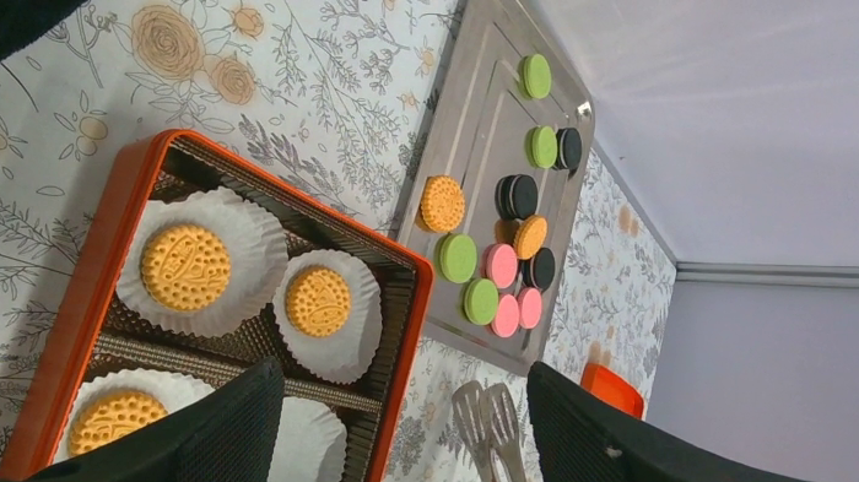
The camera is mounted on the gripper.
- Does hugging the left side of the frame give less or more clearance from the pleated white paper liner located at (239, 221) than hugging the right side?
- less
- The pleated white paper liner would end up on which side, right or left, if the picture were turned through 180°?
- right
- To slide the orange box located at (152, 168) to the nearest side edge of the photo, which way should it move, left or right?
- left
